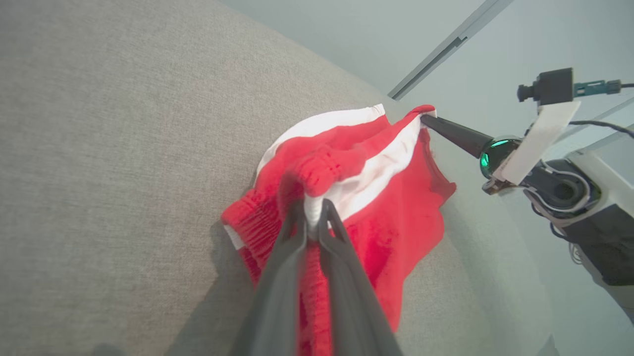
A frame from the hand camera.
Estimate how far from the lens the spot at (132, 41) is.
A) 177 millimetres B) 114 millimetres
A
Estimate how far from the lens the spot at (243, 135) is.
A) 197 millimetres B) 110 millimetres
A
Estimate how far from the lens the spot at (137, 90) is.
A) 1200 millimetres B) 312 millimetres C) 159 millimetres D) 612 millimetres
C
